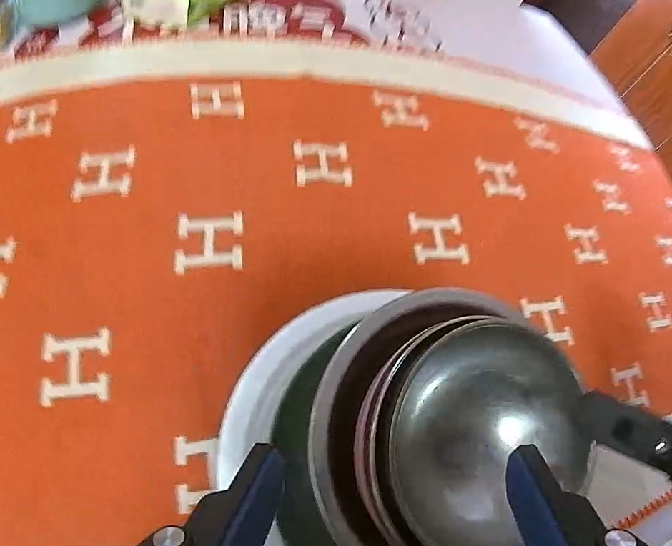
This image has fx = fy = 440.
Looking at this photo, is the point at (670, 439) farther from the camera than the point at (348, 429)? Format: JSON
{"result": false}
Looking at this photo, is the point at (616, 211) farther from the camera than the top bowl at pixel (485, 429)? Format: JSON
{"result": true}
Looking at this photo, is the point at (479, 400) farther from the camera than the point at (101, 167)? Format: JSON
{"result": false}
